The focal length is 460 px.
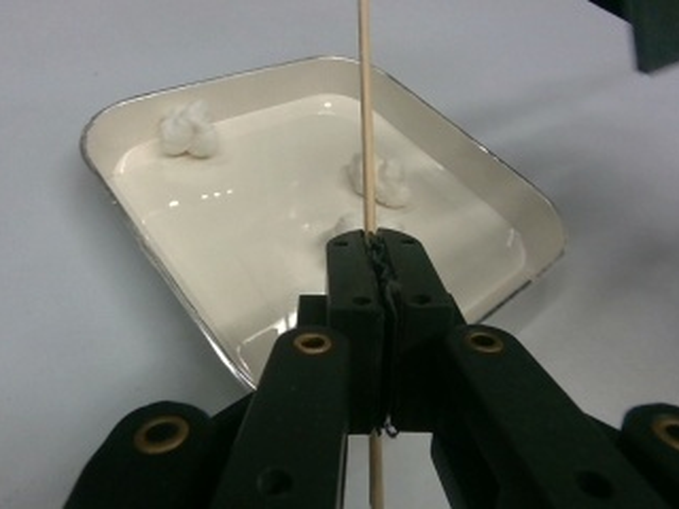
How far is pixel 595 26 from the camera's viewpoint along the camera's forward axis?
15.82 inches

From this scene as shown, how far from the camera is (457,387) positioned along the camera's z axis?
0.067 metres

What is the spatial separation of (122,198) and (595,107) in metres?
0.292

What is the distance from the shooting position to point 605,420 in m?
0.156

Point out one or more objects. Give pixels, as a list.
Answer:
- thin wooden stick (366, 117)

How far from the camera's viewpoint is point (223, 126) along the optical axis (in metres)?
0.211

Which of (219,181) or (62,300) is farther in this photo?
(219,181)

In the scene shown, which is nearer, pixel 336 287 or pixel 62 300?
pixel 336 287

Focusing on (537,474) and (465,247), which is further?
(465,247)

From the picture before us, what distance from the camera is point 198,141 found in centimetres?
19.2

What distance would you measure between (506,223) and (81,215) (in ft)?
0.567

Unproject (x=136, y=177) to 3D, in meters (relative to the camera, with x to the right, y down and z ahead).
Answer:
(-0.080, -0.031, 0.179)

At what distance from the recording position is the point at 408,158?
8.80 inches

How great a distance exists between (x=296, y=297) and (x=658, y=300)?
0.157m

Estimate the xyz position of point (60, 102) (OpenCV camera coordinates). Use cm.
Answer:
(-12.5, -6.8, 20.2)

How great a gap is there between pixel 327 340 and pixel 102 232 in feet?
0.411

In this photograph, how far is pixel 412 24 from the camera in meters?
0.327

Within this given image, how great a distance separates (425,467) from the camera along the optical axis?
0.134 meters
